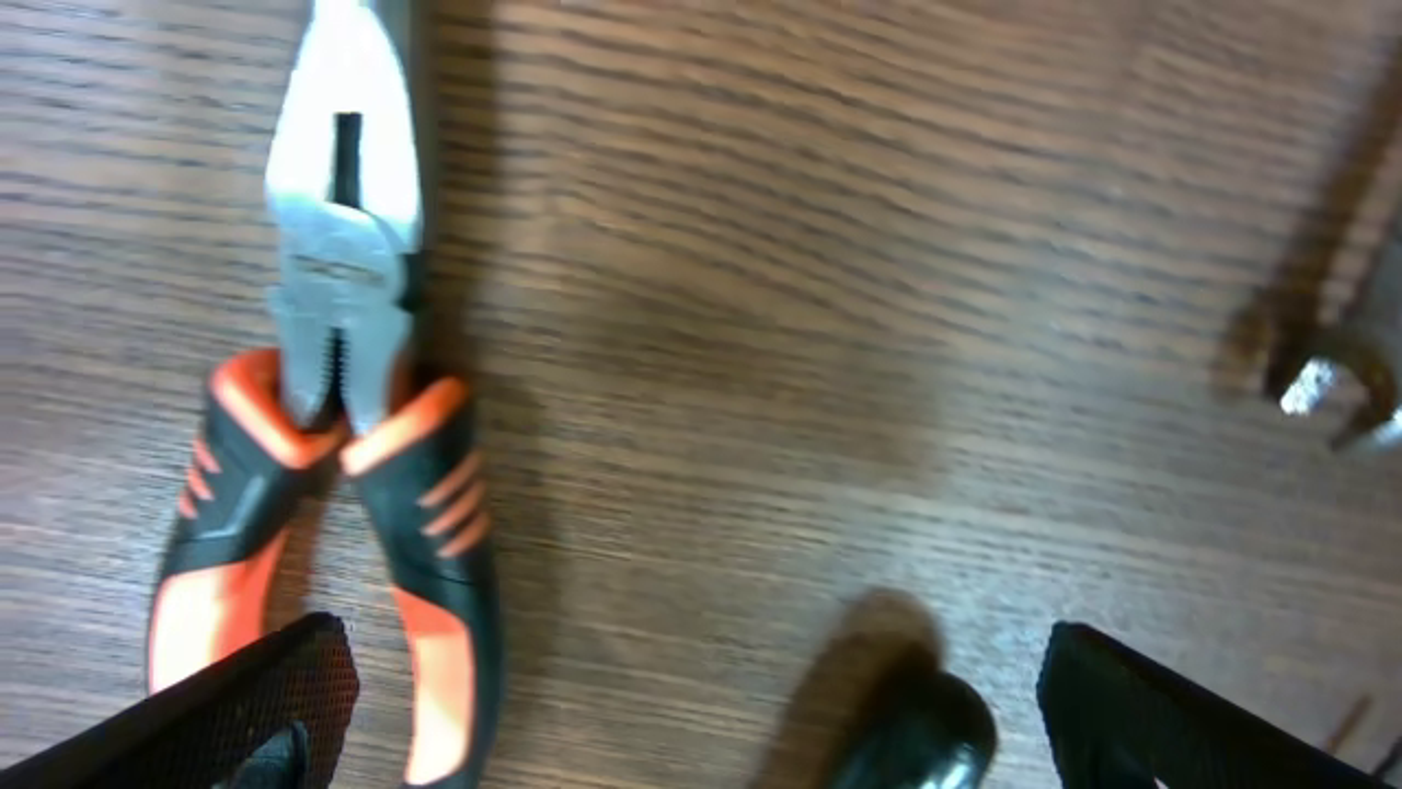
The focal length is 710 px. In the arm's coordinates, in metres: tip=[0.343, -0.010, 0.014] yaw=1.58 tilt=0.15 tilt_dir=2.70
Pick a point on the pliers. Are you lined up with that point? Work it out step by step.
Pliers: pixel (329, 393)
Spot straight below the gripper: (684, 552)
Gap right in the picture ≈ -0.050 m
Gap up in the picture ≈ 0.032 m
Picture right, in the arm's axes = (cos(yaw), sin(yaw)) = (cos(1.58), sin(1.58)) = (-0.009, 1.000)
Picture up, in the arm's axes = (-sin(yaw), cos(yaw)) = (-1.000, -0.009)
Move = gap right × picture right + gap up × picture up = -0.050 × (-0.009, 1.000) + 0.032 × (-1.000, -0.009) = (-0.032, -0.050) m
Target = tip + move = (0.343, -0.010) + (-0.032, -0.050) = (0.311, -0.060) m
Length of the move = √((-0.032)² + (-0.050)²) = 0.059 m
Lined up (within 0.02 m)? 0.059 ≥ 0.02, so no
